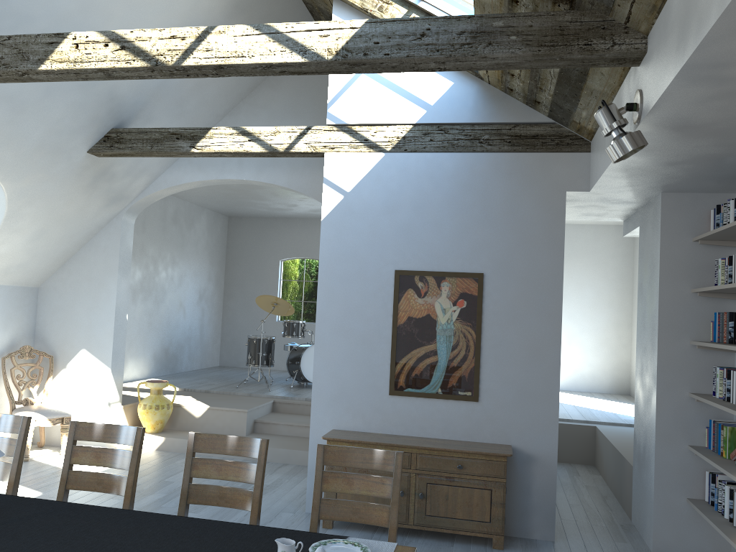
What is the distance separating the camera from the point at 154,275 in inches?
393

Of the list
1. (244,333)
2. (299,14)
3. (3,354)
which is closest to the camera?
(299,14)

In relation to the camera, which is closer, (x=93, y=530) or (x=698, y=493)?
(x=93, y=530)

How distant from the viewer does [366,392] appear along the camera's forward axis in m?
5.36

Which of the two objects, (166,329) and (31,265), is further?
(166,329)

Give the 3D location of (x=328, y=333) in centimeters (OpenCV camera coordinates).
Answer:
(-34, 50, 546)

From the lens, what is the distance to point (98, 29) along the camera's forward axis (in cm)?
494

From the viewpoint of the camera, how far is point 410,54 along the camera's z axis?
3.44 metres

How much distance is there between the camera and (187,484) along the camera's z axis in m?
3.48

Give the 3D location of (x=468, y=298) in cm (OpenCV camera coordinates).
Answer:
(82, 19, 524)

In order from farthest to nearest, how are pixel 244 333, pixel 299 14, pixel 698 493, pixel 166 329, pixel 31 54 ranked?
pixel 244 333, pixel 166 329, pixel 299 14, pixel 698 493, pixel 31 54

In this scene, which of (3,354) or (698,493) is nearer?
(698,493)

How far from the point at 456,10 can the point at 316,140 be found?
157 cm

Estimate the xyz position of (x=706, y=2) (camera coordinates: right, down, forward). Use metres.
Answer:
(1.21, -0.98, 2.28)

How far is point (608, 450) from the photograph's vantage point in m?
6.83

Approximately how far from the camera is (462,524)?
481 centimetres

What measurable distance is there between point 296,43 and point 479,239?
2362 mm

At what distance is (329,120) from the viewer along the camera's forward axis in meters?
5.58

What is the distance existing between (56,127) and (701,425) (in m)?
5.79

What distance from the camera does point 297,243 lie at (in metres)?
12.3

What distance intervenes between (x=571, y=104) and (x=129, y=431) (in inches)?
146

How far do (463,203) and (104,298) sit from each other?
440cm

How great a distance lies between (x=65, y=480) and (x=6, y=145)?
10.1ft
